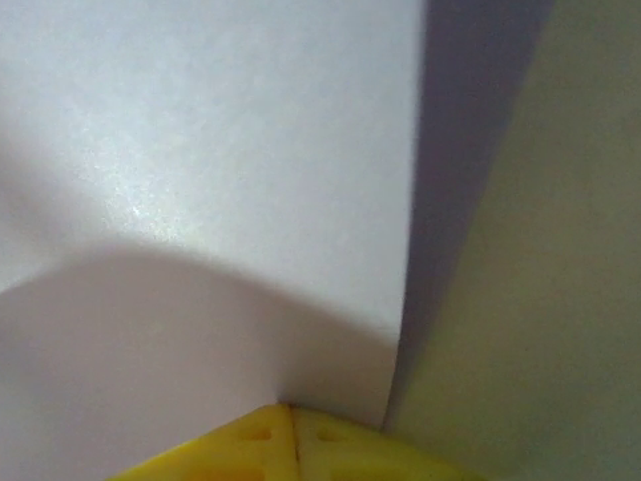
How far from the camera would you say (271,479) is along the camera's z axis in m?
0.07

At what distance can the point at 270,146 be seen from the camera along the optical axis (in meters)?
0.06

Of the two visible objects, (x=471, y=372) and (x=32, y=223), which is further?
(x=32, y=223)

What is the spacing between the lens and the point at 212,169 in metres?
0.07

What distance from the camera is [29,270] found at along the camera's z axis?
3.93 inches

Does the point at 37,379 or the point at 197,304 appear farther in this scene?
the point at 37,379

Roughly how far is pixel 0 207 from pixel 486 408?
0.09m

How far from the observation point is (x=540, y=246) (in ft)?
0.18

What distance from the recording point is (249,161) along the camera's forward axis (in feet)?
0.21

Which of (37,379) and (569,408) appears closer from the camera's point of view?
(569,408)

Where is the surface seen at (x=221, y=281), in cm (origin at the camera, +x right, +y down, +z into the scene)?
(-1.5, 0.6, 7.7)

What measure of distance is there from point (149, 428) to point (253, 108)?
0.08 metres

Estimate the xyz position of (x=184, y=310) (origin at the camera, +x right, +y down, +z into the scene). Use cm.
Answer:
(-2.2, 1.1, 8.5)

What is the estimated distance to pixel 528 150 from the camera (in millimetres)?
51

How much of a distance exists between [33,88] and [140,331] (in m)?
0.04

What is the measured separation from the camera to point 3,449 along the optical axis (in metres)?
0.16

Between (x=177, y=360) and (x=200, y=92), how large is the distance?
5.1 centimetres

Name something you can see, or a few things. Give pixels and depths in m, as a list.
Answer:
- table [616,258]: 0.052 m
